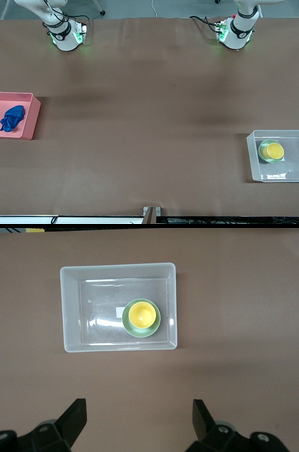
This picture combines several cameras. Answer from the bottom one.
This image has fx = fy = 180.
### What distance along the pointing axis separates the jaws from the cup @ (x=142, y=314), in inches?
15.9 in from the fingertips.

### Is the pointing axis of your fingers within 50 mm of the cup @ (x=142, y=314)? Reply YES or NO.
NO

